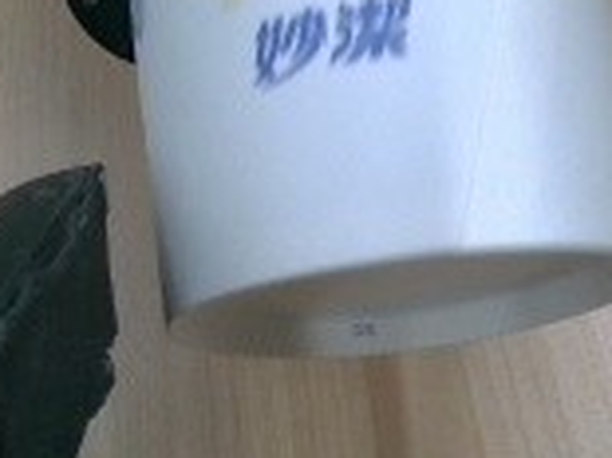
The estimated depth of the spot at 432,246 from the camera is 78 mm.
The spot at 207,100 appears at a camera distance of 86 mm.
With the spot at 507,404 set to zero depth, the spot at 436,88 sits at -94 mm.
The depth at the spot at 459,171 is 78 mm.
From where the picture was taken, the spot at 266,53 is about 82 mm away.
